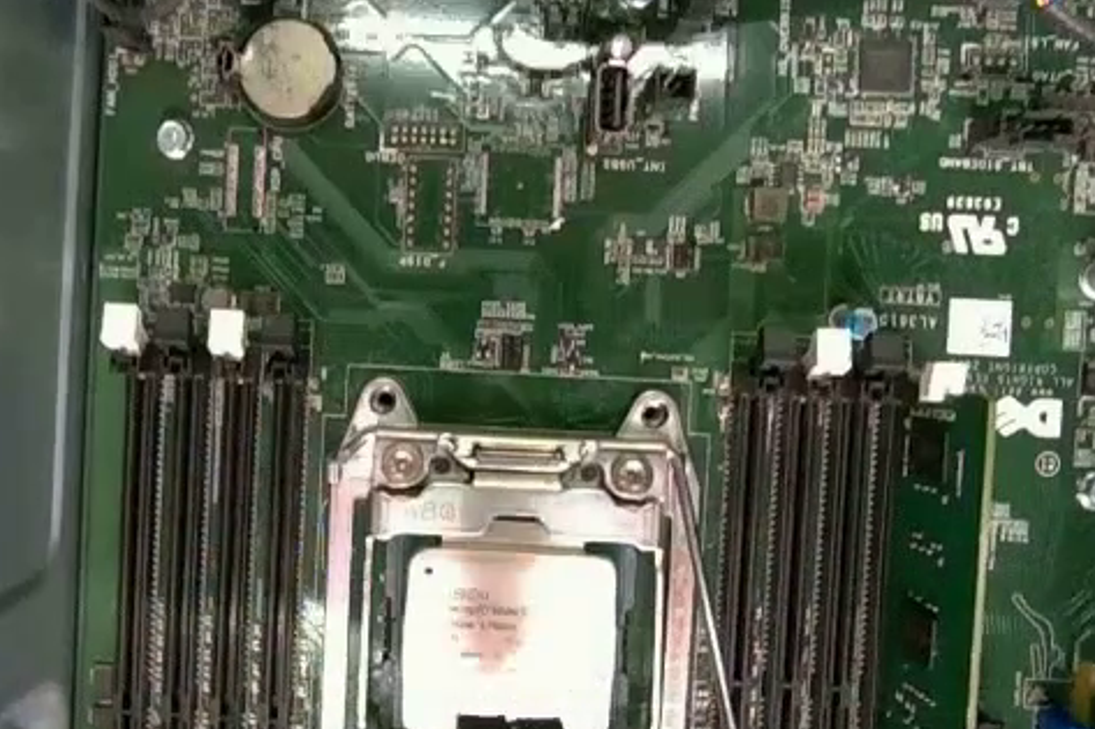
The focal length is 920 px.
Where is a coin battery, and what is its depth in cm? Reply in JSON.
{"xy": [285, 72], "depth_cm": 18.4}
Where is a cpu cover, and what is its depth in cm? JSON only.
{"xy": [501, 468], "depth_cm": 18.4}
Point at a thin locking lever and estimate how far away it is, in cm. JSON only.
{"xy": [714, 646], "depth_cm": 18.8}
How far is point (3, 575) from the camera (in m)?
0.165
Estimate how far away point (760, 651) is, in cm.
18.7
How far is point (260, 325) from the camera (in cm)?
19.0
